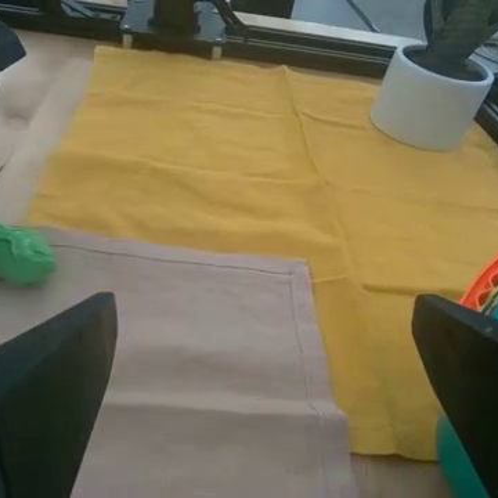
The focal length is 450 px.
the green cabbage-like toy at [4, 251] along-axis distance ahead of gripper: 13.6 centimetres.
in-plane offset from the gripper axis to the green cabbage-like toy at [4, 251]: Left 12.6 centimetres and down 3.4 centimetres.
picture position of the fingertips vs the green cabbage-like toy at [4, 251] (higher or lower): Lower.
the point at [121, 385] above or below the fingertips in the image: Below.
